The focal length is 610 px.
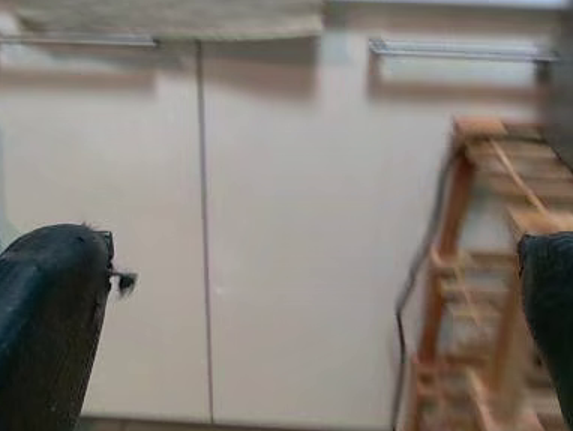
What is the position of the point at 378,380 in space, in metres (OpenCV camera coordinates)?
(0.138, 0.248, 0.936)

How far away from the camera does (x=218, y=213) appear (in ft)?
2.557

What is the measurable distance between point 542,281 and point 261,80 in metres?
0.615

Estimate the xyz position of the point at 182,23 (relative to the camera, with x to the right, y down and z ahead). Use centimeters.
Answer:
(-11.0, -20.2, 62.9)

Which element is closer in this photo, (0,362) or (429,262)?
(0,362)

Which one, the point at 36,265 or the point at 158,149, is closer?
the point at 36,265

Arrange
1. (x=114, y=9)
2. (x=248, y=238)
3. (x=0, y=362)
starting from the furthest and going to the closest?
(x=248, y=238), (x=114, y=9), (x=0, y=362)

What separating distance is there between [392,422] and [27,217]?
2.078 ft

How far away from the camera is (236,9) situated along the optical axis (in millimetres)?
620

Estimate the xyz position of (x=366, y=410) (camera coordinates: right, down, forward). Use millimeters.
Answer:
(125, 305, 975)

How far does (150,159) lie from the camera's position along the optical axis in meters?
0.740

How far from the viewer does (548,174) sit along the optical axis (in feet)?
1.894

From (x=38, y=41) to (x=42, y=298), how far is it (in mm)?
655

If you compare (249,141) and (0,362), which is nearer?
(0,362)

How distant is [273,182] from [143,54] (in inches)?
8.52

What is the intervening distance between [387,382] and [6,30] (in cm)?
70.5

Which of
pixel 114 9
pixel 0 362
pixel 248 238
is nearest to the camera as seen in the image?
pixel 0 362

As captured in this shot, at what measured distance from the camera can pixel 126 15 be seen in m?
0.628

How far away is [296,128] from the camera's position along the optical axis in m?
0.715

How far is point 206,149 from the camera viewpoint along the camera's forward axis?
73.2 cm

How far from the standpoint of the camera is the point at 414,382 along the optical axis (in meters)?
0.891

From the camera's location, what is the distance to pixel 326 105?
0.700 metres

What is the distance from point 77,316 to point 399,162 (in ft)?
2.216
